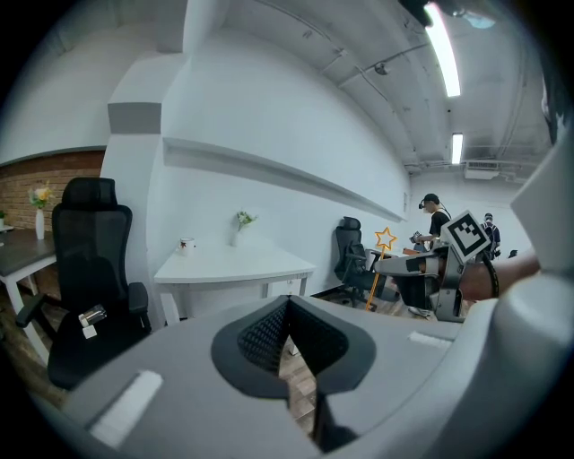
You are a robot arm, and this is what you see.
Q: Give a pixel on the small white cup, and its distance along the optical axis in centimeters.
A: (x=186, y=245), 62.3 centimeters
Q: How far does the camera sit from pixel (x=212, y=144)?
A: 76.7 centimeters.
